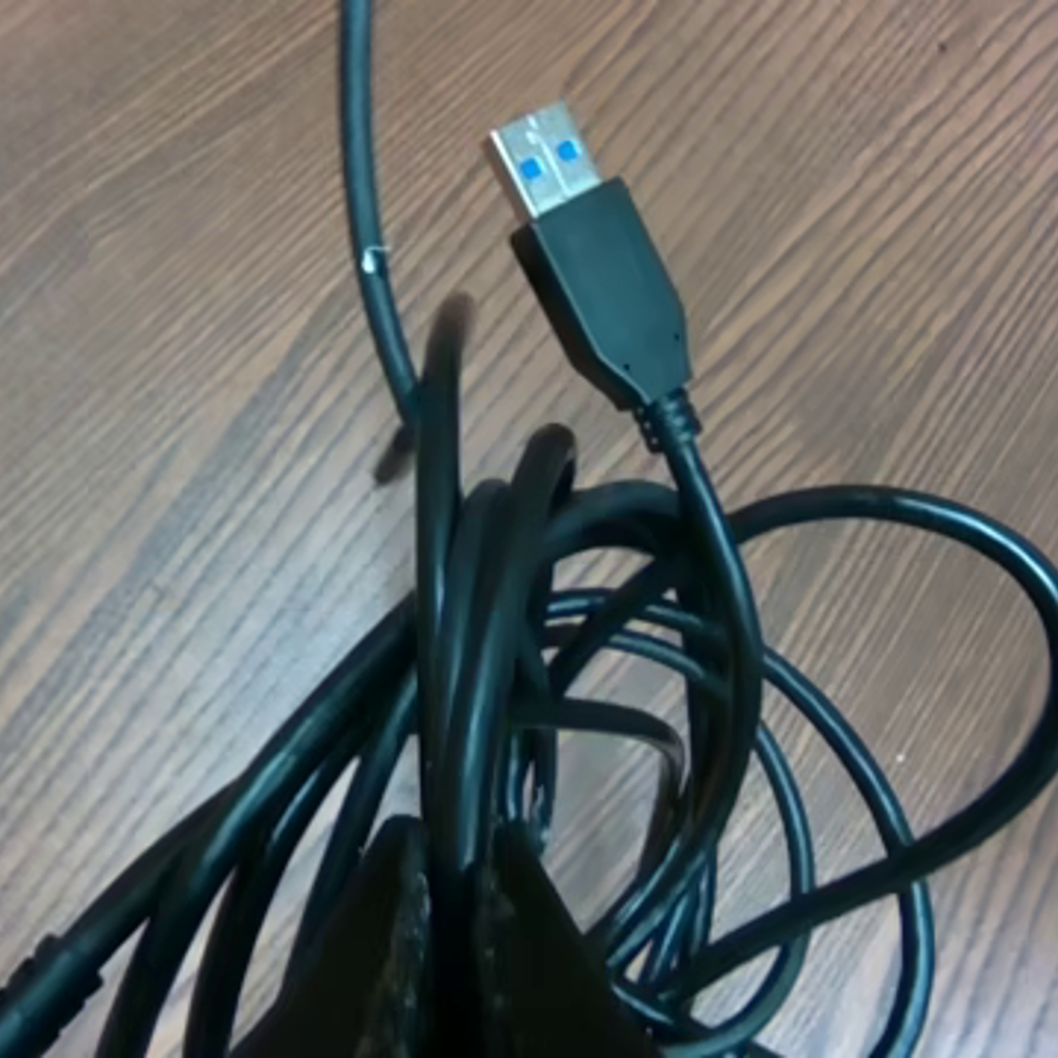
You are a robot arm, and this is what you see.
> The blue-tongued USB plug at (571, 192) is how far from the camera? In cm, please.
12.1 cm or so.
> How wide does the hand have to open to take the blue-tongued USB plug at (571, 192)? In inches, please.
About 0.6 in across.
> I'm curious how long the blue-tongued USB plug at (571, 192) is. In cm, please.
around 3.9 cm
